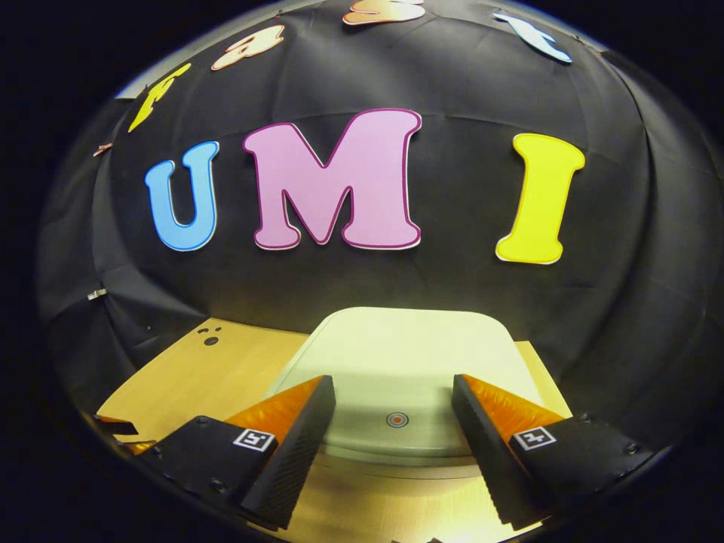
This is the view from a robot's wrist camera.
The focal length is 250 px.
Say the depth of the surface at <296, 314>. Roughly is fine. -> 646 mm
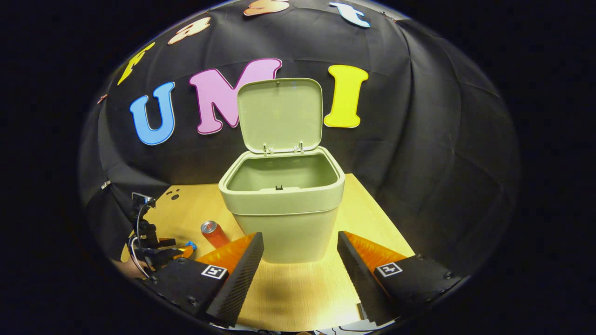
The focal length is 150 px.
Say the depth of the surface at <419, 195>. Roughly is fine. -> 531 mm
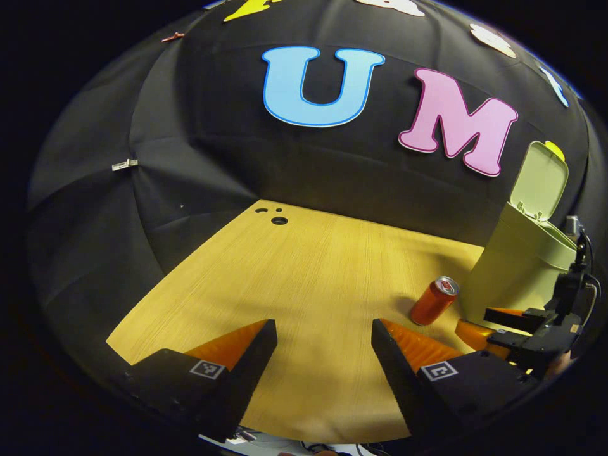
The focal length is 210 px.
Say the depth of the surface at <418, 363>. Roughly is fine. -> 75 mm
